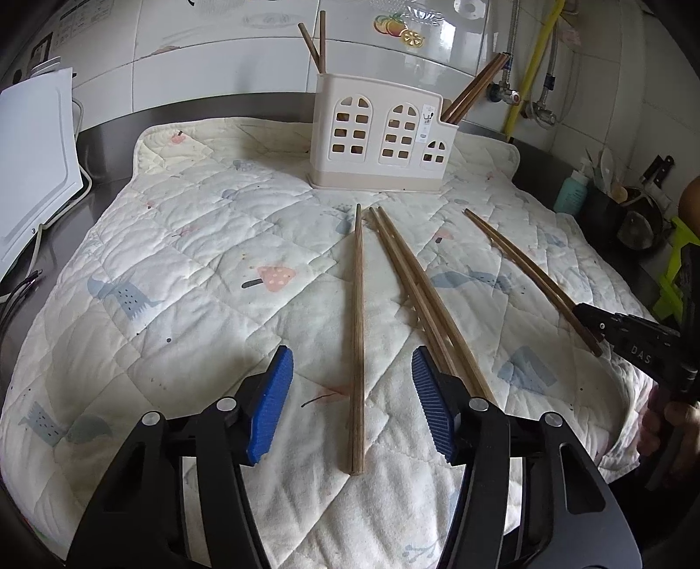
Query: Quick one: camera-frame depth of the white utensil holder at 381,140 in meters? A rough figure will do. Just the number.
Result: 0.29
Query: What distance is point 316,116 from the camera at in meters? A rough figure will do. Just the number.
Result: 0.28
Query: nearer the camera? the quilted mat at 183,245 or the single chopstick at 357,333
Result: single chopstick
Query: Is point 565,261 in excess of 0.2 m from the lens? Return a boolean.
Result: true
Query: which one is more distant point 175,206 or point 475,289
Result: point 175,206
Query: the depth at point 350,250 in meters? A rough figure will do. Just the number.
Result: 0.22
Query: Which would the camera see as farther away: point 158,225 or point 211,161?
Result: point 211,161
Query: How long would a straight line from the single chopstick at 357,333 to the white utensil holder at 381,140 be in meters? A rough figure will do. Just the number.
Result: 0.24
